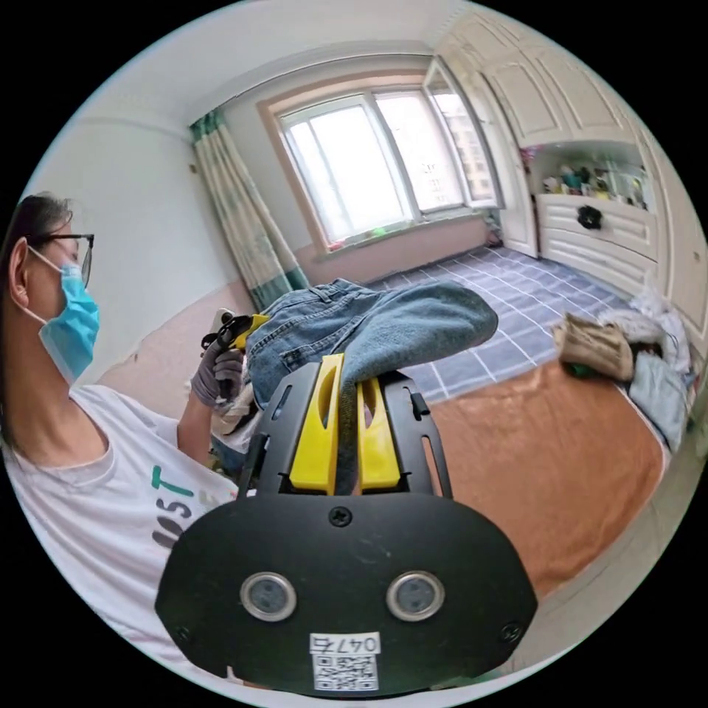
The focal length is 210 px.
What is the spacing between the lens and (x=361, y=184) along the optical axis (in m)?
2.00

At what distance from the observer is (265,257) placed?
188.3 centimetres

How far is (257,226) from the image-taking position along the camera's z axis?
5.905ft

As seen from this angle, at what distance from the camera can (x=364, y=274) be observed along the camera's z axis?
221.9 centimetres

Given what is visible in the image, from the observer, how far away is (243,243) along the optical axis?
1.83m

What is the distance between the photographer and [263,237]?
1.83 meters

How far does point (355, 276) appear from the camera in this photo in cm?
221.8
